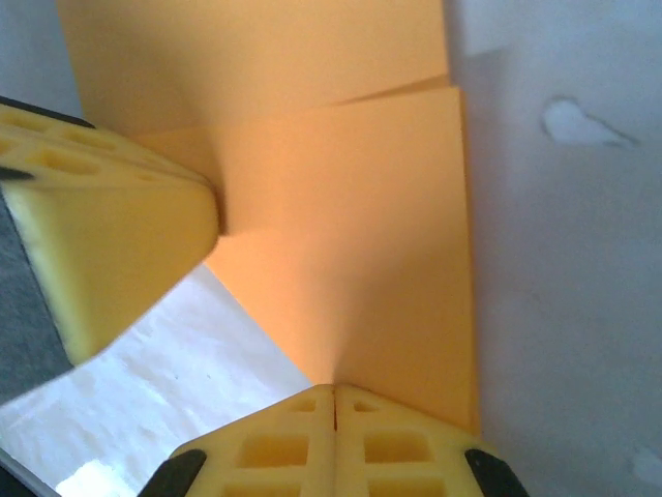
Question: Give me the depth of the paper at pixel column 352, row 206.
Answer: 76 millimetres

Question: Estimate depth: the surface at column 291, row 150.
Answer: 79 millimetres

Question: Give me the depth of the surface at column 284, row 87.
Answer: 76 millimetres

Question: the surface at column 639, row 388 further than 30 millimetres from cam
Write 1 for yes and 0 for no.
Answer: 1

